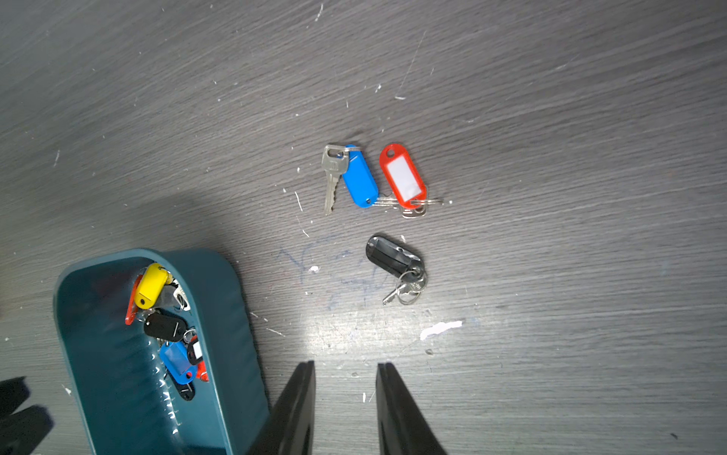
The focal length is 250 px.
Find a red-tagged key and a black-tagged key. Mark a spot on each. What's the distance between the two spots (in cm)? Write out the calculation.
Red-tagged key: pixel (395, 160), depth ~ 19.1 cm
Black-tagged key: pixel (163, 326), depth ~ 26.4 cm
Offset across the image ~ 26.9 cm
Depth offset = 26.4 - 19.1 = 7.3 cm
Distance = sqrt(offset across the image**2 + depth offset**2) = sqrt(26.9**2 + 7.3**2) = 27.9 cm
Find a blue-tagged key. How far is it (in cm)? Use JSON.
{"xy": [359, 181], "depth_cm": 19.7}
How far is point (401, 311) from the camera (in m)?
0.209
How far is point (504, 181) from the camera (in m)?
0.176
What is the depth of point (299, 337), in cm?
24.1
